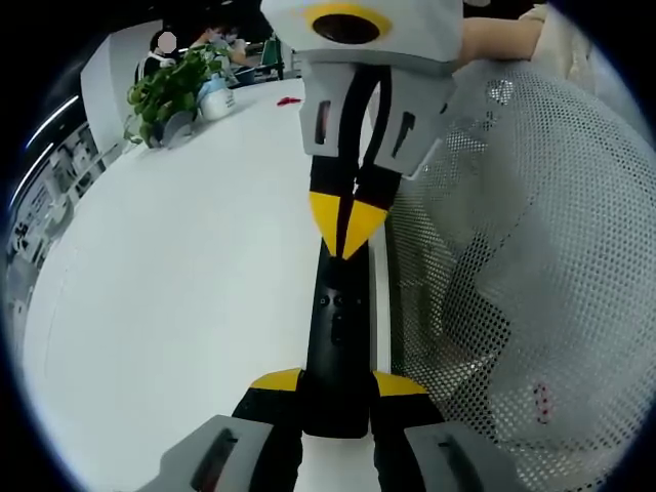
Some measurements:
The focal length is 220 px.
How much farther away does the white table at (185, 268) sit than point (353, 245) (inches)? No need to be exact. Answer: 1 inch
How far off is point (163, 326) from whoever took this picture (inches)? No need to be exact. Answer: 5 inches
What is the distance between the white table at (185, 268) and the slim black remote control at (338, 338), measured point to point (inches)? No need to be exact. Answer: 6 inches
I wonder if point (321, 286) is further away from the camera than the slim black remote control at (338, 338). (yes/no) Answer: yes
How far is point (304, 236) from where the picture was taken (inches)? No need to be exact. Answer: 7 inches
